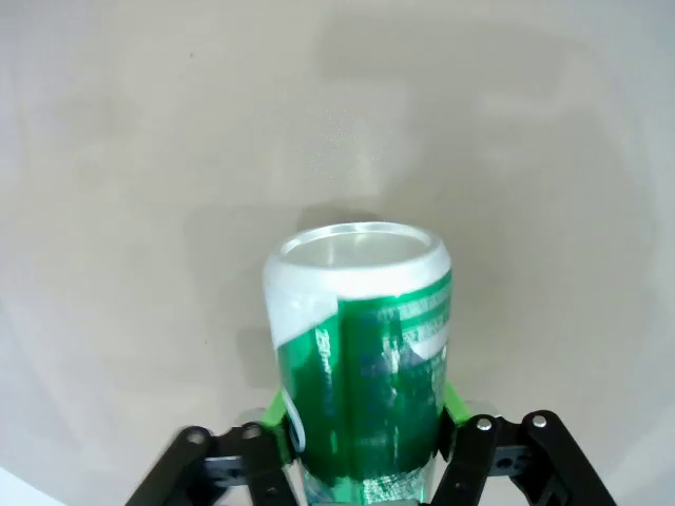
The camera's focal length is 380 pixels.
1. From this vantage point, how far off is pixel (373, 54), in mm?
112mm
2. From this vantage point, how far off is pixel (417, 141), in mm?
122mm
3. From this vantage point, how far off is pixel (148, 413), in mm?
200mm
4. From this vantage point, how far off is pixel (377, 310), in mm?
88mm
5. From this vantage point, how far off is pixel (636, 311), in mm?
133mm
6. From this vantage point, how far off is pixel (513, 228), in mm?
129mm
